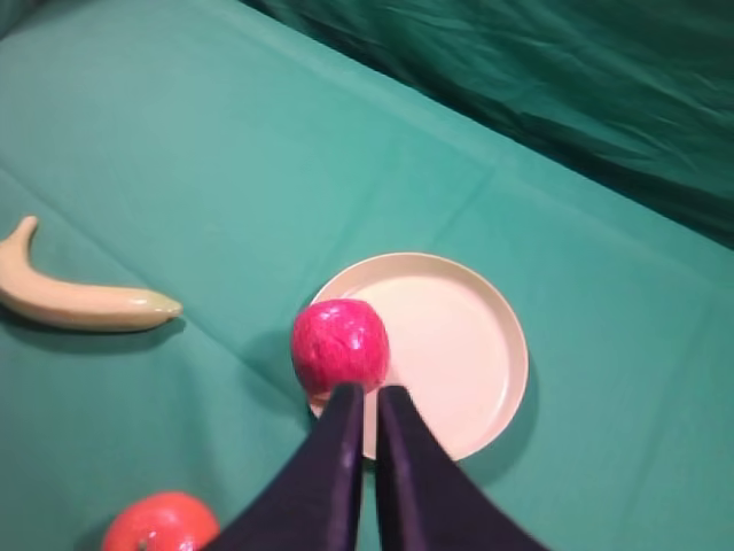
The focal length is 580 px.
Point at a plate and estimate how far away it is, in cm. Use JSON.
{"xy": [459, 346], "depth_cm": 48.0}
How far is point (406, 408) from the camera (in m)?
0.11
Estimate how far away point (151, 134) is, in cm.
60.9
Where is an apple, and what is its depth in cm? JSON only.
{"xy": [340, 346], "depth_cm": 40.1}
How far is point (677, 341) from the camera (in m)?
0.49
